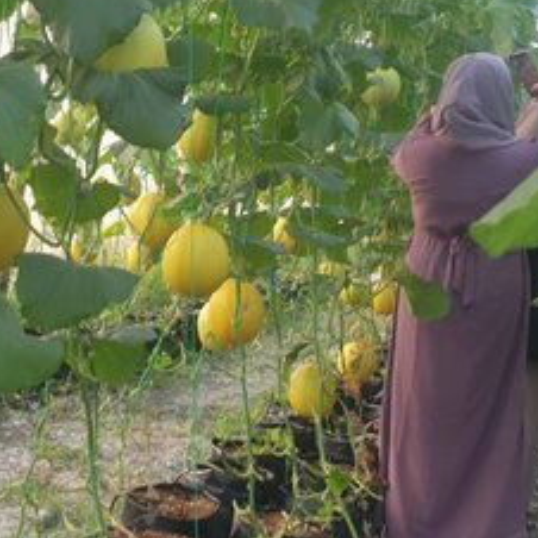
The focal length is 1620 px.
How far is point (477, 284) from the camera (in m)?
4.347
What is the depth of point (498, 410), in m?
4.439
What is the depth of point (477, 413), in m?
4.425
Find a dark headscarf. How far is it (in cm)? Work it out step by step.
Location: (474, 103)
Edges: (467, 148), (484, 53)
Size in pixels = sqrt((484 - 467)^2 + (148 - 53)^2) = 97 px
Actual size: about 25.8 cm
Depth = focal length * actual size / size in pixels = 1620 * 25.8 / 97 = 430.9 cm
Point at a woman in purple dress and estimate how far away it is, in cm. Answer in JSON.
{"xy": [472, 339], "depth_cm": 438.6}
